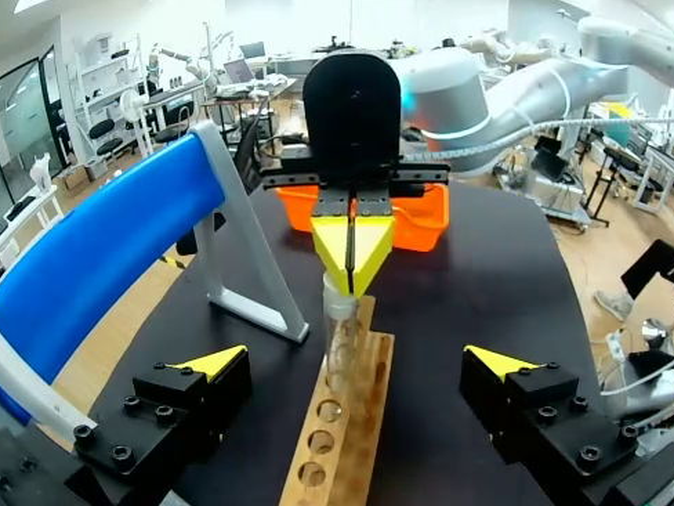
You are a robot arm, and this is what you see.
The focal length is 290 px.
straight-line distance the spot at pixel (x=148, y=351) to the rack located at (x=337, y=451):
31 cm
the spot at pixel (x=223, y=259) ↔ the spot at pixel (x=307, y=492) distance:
40 cm
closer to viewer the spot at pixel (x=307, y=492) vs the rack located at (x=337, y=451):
the spot at pixel (x=307, y=492)
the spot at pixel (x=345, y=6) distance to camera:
364 cm
